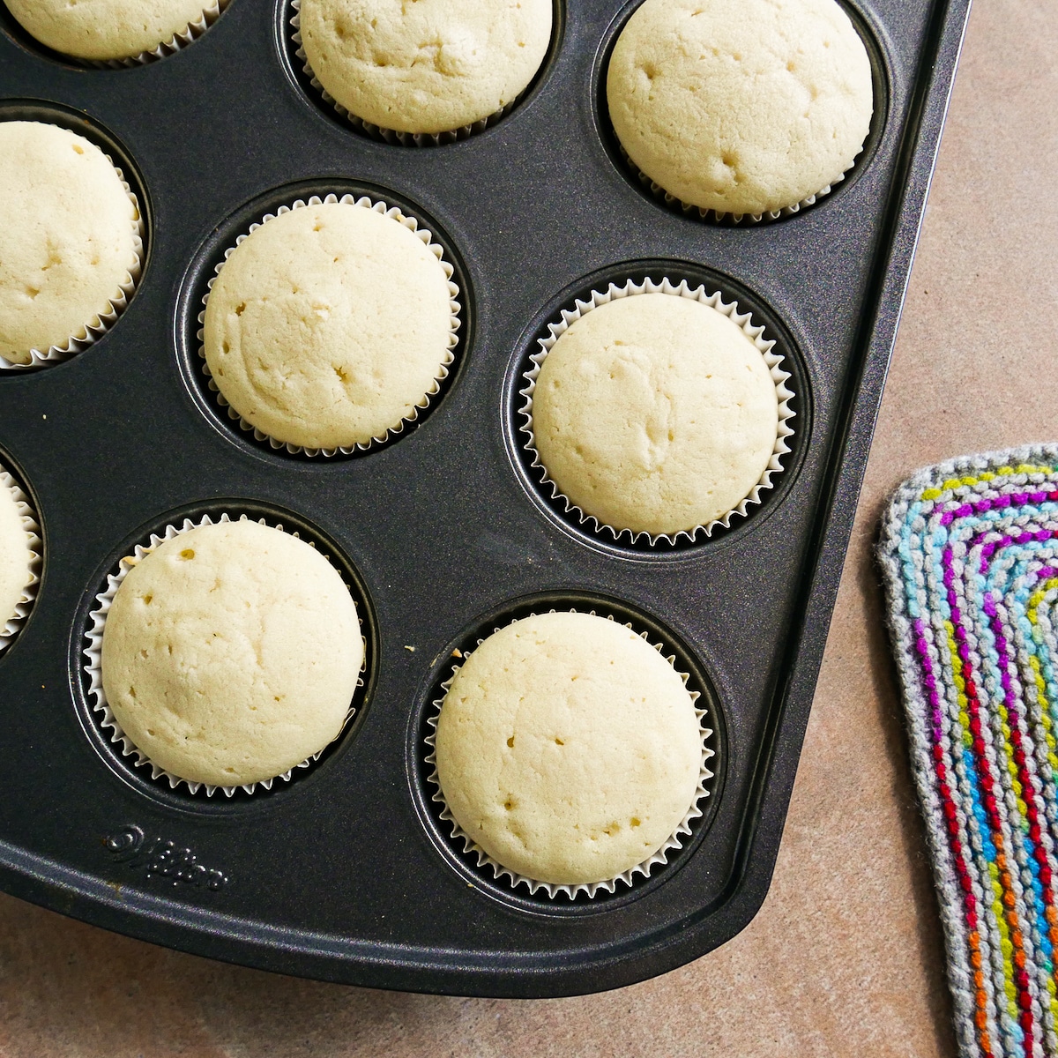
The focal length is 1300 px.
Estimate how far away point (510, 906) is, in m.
0.30
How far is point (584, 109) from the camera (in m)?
0.32
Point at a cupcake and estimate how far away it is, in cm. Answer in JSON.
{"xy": [568, 750], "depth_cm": 30.1}
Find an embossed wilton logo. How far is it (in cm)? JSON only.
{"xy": [162, 859], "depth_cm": 30.4}
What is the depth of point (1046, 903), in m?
0.34
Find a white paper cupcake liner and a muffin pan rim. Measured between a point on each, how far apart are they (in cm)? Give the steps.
White paper cupcake liner: at (580, 887), depth ≈ 30.9 cm
Muffin pan rim: at (437, 692), depth ≈ 31.4 cm
Difference across the image ≈ 5.7 cm
Depth difference = 31.4 - 30.9 = 0.5 cm
Total distance = sqrt(difference across the image^2 + depth difference^2) = sqrt(5.7^2 + 0.5^2) = 5.7 cm
